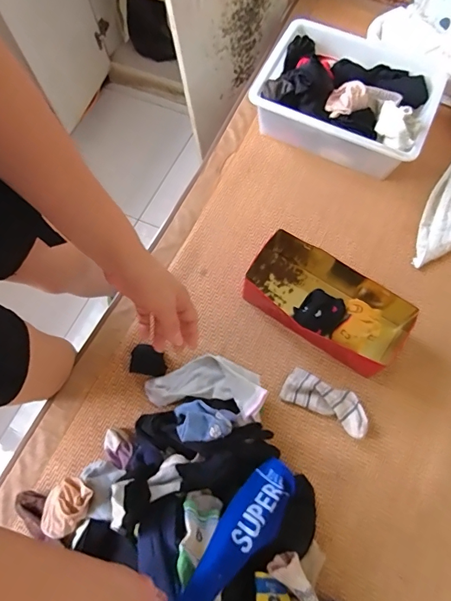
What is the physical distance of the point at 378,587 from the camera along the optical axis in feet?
1.992

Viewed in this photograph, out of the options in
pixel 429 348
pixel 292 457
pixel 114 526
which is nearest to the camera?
pixel 114 526

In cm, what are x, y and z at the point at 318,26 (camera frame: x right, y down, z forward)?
(20.5, -60.3, 88.6)

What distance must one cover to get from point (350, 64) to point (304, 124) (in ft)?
0.662

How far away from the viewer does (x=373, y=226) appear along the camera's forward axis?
0.857 metres

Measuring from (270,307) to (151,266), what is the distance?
388 millimetres

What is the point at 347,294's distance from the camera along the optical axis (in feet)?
2.549

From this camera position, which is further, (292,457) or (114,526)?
(292,457)

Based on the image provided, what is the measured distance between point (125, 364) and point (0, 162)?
0.438 meters

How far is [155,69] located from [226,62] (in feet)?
1.778

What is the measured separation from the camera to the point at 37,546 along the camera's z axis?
0.367 meters

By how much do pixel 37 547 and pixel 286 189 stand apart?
0.764 m

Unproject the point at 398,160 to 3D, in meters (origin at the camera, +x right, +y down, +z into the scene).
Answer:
(0.339, -0.275, 0.790)

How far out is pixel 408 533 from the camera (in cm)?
63.5

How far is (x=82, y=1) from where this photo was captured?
132.1cm

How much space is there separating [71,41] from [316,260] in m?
1.268

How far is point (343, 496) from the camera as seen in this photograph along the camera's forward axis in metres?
0.656

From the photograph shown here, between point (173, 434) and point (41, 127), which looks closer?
point (41, 127)

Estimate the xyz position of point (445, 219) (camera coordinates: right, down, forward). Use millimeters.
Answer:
(447, -165, 819)

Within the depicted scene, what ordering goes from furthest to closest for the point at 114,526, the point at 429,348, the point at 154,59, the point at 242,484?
the point at 154,59
the point at 429,348
the point at 242,484
the point at 114,526

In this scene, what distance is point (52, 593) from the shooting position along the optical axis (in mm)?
357

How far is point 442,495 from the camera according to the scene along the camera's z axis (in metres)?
0.657

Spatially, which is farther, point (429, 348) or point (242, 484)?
point (429, 348)
